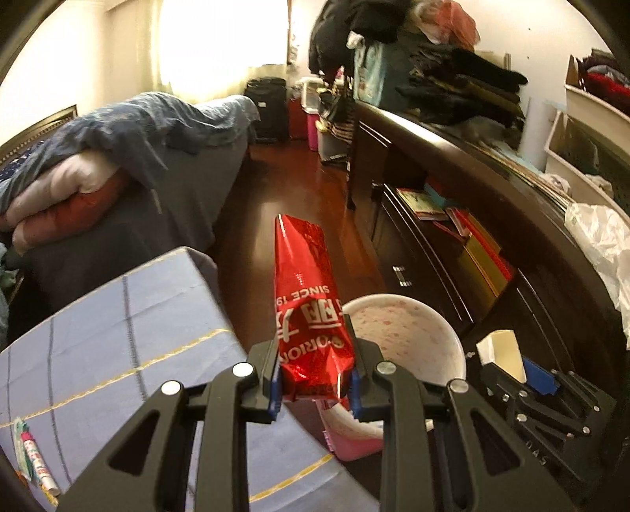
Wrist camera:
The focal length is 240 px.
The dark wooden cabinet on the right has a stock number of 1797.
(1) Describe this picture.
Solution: A gripper holds a shiny red packet over a bin in a cluttered bedroom with a bed on the left, dark wooden furniture on the right and a bright window at the back.
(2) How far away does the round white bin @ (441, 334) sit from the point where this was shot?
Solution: 334 mm
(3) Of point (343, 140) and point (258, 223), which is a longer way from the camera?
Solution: point (343, 140)
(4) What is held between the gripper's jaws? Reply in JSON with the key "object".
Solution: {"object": "shiny red packet"}
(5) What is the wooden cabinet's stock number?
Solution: The wooden cabinet's stock number is 1797.
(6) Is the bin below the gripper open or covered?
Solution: The bin is open.
